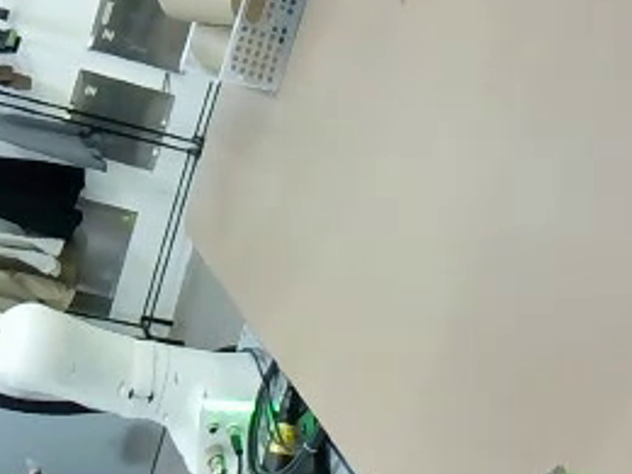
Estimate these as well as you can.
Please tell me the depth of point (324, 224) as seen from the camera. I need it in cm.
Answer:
79.5 cm
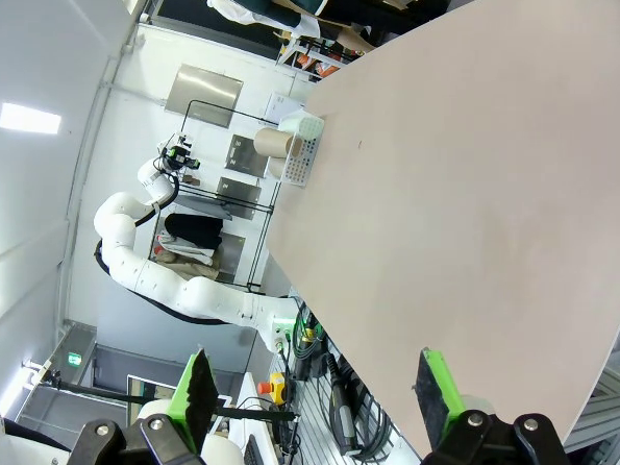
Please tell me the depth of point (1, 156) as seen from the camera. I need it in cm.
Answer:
186.3 cm
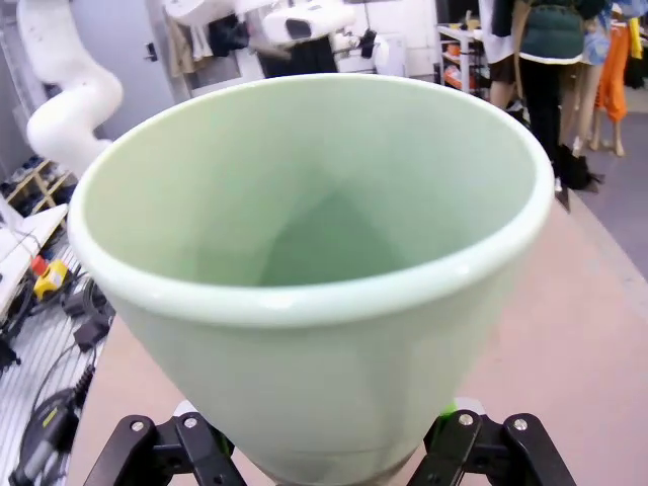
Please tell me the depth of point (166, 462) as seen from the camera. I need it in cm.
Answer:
9.6 cm
